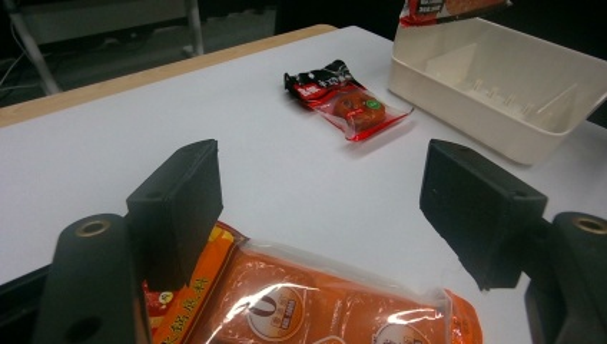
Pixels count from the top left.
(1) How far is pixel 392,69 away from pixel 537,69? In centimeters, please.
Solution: 18.9
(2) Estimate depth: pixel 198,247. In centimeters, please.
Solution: 8.7
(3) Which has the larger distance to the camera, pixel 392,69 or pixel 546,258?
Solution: pixel 392,69
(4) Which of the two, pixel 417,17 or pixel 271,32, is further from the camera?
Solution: pixel 271,32
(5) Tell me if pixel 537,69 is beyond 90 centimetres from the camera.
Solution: nope
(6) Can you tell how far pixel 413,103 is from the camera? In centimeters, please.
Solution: 42.2
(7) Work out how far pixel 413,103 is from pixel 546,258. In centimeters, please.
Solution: 38.5
